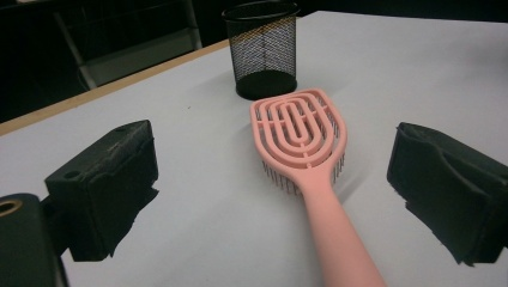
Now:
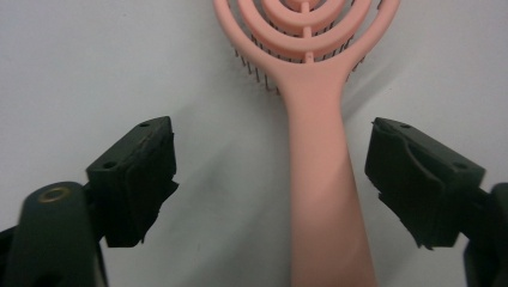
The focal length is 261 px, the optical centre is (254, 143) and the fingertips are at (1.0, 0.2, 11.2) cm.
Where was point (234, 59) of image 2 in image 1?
[266, 179]
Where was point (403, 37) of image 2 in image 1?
[363, 160]
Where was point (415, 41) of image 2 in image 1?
[370, 161]
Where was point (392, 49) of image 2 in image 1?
[358, 166]
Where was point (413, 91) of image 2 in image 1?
[379, 186]
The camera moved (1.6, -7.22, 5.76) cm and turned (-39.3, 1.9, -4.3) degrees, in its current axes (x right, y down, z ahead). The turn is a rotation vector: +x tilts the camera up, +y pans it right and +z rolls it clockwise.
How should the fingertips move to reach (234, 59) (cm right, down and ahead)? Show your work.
In image 1: (266, 179)
Lens distortion: small
Corrected for the turn = (266, 179) rotated by (39.3, -1.9, 4.3) degrees = (263, -16)
Parallax in y = -16 - 59 = -75 px
Pixels from centre = -16 - 143 = -159 px
Depth = (focal length × move down - pixels from centre × move ahead) / parallax = (261 × (-7.22) - (-159) × 5.76) / (-75) = (-1884.42 - (-915.84)) / (-75) = -968.58 / (-75) = 12.9 cm
Right of the camera = (x - centre x) × depth / focal length = (234 - 254) × 12.9 / 261 = -1.0 cm
Down from the camera = (y - centre y) × depth / focal length = (59 - 143) × 12.9 / 261 = -4.2 cm
Offset = (right, down, depth) - fingertips = (-1.0, -4.2, 12.9) - (1.0, 0.2, 11.2) = (-2.0, -4.4, 1.7) cm
Is that point where the fingertips would close? no
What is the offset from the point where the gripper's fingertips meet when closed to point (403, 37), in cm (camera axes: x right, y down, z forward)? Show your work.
In image 1: (363, 160)
Lens distortion: small
Corrected for the turn = (363, 160) rotated by (39.3, -1.9, 4.3) degrees = (380, -31)
Parallax in y = -31 - 37 = -68 px
Pixels from centre = -31 - 143 = -174 px
Depth = (focal length × move down - pixels from centre × move ahead) / parallax = (261 × (-7.22) - (-174) × 5.76) / (-68) = (-1884.42 - (-1002.24)) / (-68) = -882.18 / (-68) = 13.0 cm
Right of the camera = (x - centre x) × depth / focal length = (403 - 254) × 13.0 / 261 = 7.4 cm
Down from the camera = (y - centre y) × depth / focal length = (37 - 143) × 13.0 / 261 = -5.3 cm
Offset = (right, down, depth) - fingertips = (7.4, -5.3, 13.0) - (1.0, 0.2, 11.2) = (6.4, -5.5, 1.8) cm
Is that point where the fingertips would close? no
